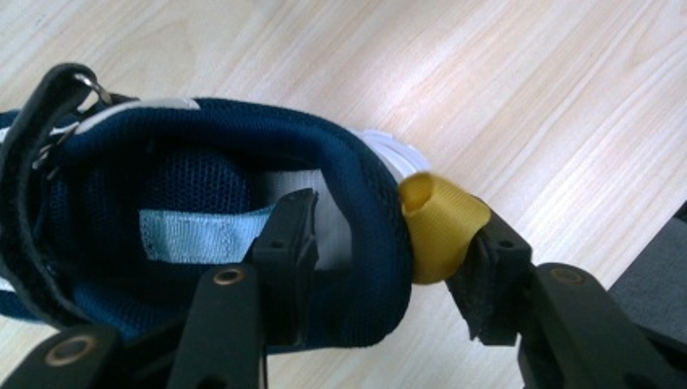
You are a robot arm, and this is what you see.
viewer distance to the shoe located at (201,162) (cm) = 10.8
viewer distance to the surface at (174,331) (cm) = 6.5
farther target (the surface at (143,88), the surface at (668,318)) = surface at (668,318)
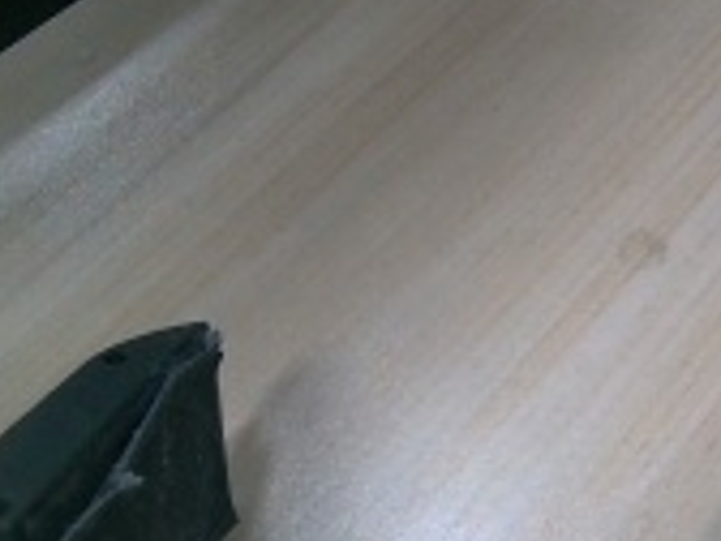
viewer distance to the surface at (714,465) (cm) = 9.9
viewer distance to the table located at (611,126) (cm) = 12.6
farther target (the surface at (705,255), the surface at (190,517)) = surface at (705,255)
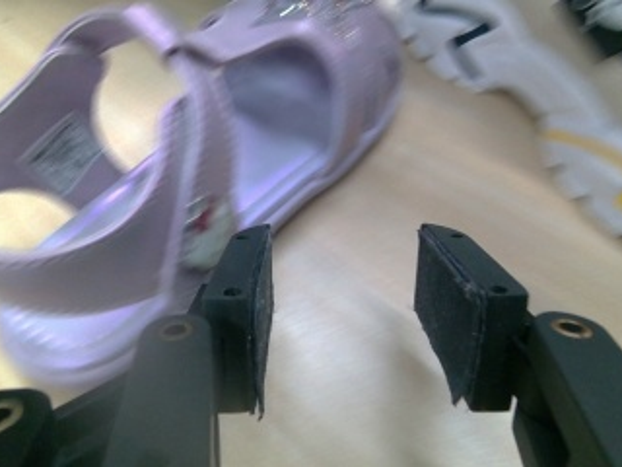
viewer distance to the surface at (241,335) (cm) = 6.9
viewer distance to the surface at (516,88) (cm) = 16.2
farther target (the surface at (317,432), the surface at (413,251)) = surface at (413,251)
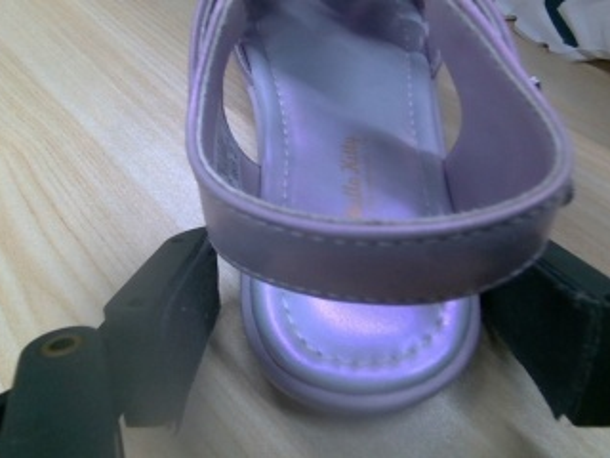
viewer distance to the sandal located at (349,144) (cm) = 10.4
viewer distance to the surface at (77,159) (cm) = 13.3
farther target (the surface at (589,46), the surface at (124,365)) = surface at (589,46)
